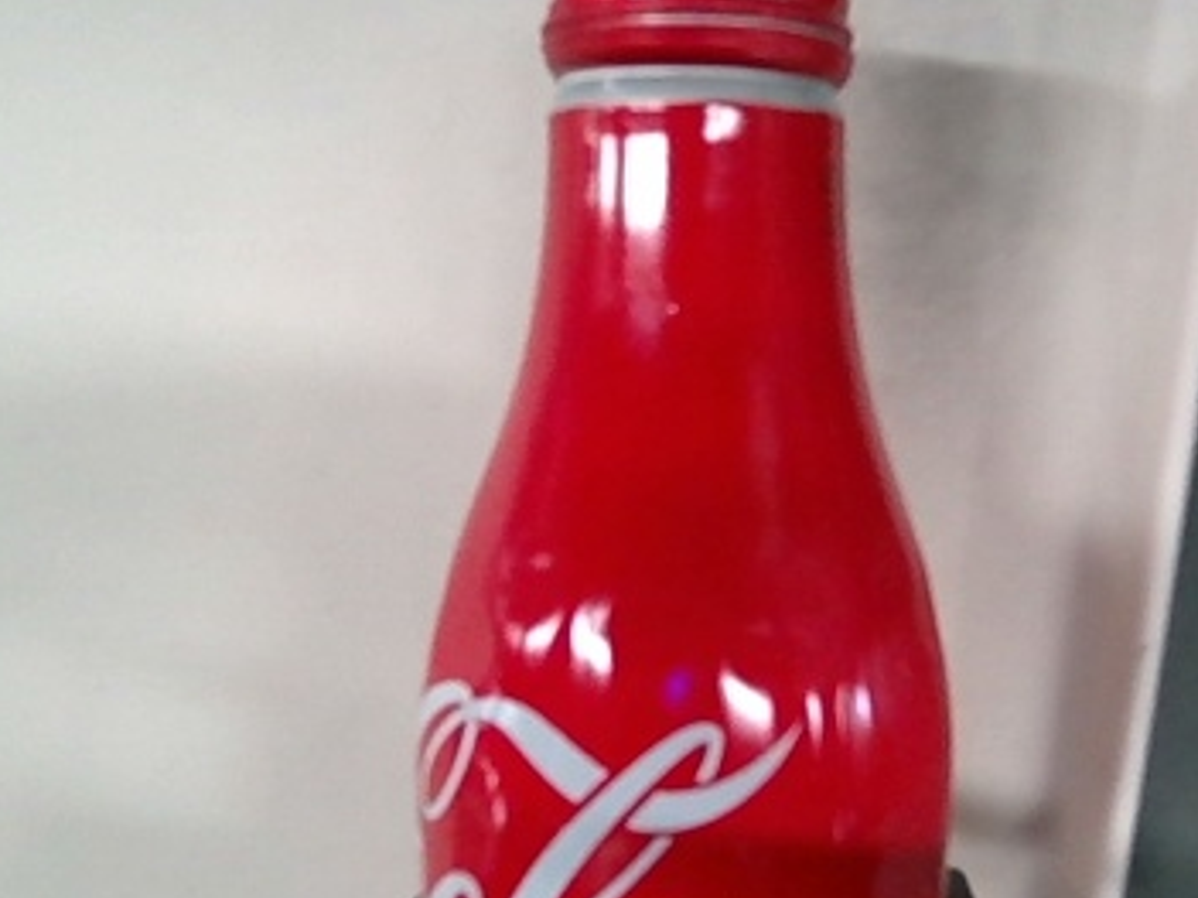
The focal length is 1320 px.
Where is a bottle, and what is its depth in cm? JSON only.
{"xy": [684, 705], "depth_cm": 10.1}
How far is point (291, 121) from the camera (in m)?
0.179
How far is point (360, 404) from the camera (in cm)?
18.2
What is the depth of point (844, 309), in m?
0.114
